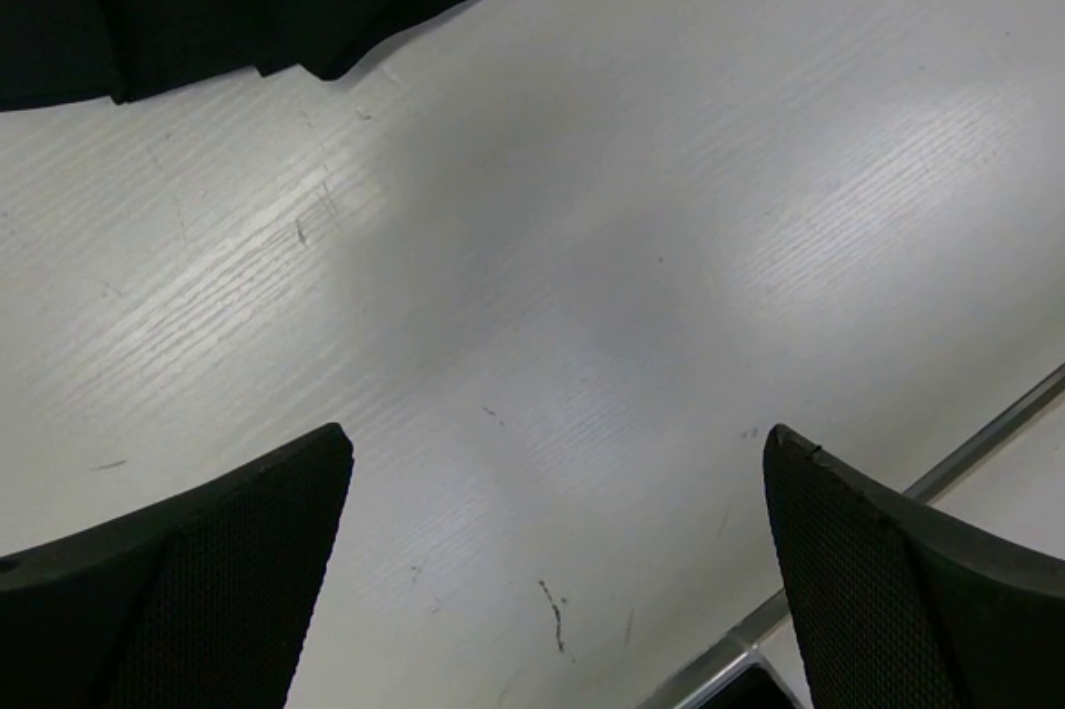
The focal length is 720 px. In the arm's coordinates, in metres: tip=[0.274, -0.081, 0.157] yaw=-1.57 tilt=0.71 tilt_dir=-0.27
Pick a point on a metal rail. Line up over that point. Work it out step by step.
Metal rail: at (1016, 423)
Going straight down, the gripper lands at: (485, 325)
Error right in the picture ≈ 0.272 m
Error up in the picture ≈ -0.060 m
Picture right, in the arm's axes = (cos(yaw), sin(yaw)) = (cos(-1.57), sin(-1.57)) = (0.001, -1.000)
Picture up, in the arm's axes = (-sin(yaw), cos(yaw)) = (1.000, 0.001)
Move = error right * picture right + error up * picture up = 0.272 * (0.001, -1.000) + (-0.060) * (1.000, 0.001) = (-0.060, -0.272) m
Goal = tip + move = (0.274, -0.081) + (-0.060, -0.272) = (0.214, -0.353) m
Length of the move = sqrt((-0.060)^2 + (-0.272)^2) = 0.279 m
Lined up already (within 0.02 m)? 0.279 >= 0.02, so no
